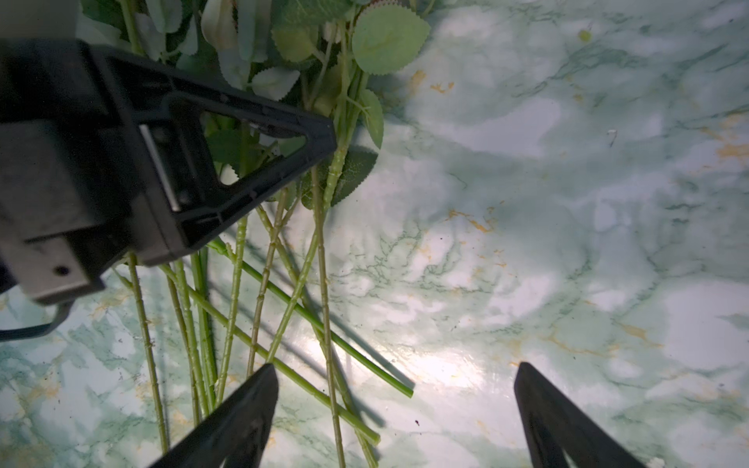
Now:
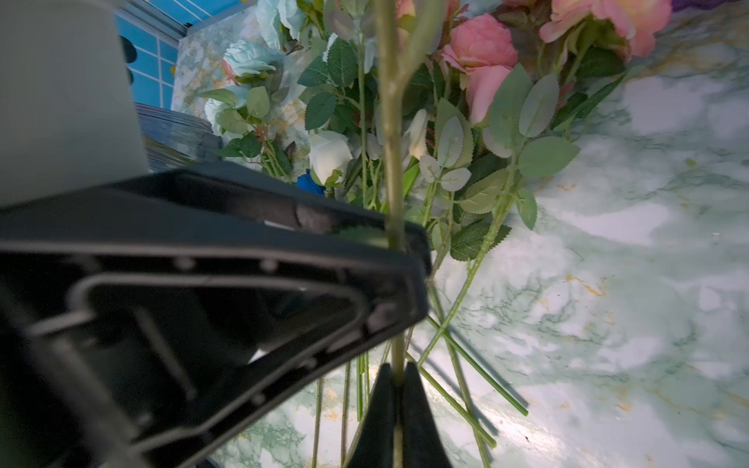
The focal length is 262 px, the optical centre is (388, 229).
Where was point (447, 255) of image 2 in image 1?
[298, 205]
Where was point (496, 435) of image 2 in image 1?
[382, 427]
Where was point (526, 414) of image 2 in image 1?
[410, 395]
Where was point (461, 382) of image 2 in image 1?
[335, 371]
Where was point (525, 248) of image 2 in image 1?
[398, 181]
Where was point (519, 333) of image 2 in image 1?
[399, 295]
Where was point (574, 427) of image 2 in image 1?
[467, 398]
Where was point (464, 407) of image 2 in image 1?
[340, 403]
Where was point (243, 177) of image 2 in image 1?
moved
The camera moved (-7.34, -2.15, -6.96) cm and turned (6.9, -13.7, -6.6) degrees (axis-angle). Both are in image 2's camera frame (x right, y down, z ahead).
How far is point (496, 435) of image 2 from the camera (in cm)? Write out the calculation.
In image 1: (382, 427)
Lens distortion: small, but non-square pixels can throw off triangulation
Depth ≈ 23.1 cm
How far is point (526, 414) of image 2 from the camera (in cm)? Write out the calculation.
In image 1: (410, 395)
Lens distortion: small, but non-square pixels can throw off triangulation
Depth ≈ 21.7 cm
